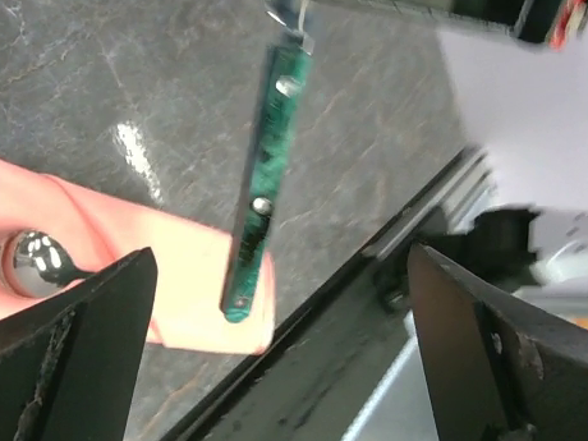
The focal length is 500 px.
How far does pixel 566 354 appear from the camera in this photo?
0.254 ft

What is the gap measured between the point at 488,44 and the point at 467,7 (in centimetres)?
63.0

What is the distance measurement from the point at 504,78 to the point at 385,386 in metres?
0.495

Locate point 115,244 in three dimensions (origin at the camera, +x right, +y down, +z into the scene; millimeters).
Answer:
(-107, 14, 301)

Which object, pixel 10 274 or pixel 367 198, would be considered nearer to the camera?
pixel 10 274

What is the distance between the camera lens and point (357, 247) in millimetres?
533

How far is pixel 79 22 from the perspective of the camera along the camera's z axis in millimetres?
313

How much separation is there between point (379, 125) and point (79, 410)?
0.531 metres

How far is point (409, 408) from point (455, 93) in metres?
0.470

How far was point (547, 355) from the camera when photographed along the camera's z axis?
7.7 centimetres

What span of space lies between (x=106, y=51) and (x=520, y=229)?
0.421 m

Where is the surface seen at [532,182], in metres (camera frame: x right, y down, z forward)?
(0.391, -0.063, 0.821)

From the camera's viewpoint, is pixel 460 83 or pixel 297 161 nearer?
pixel 297 161

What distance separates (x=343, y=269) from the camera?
0.512 meters

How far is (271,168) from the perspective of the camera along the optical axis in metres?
0.177

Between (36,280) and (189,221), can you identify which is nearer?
(36,280)

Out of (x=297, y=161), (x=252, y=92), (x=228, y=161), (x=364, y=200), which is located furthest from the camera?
(x=364, y=200)

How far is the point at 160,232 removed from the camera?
12.83 inches

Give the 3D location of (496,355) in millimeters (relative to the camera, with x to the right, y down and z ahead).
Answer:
(36, 24, 90)

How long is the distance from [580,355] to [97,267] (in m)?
0.277

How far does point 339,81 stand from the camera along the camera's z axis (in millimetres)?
532

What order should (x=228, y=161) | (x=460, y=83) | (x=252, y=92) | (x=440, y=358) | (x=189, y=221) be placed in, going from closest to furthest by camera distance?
(x=440, y=358), (x=189, y=221), (x=228, y=161), (x=252, y=92), (x=460, y=83)

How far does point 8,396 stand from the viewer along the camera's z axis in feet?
0.236
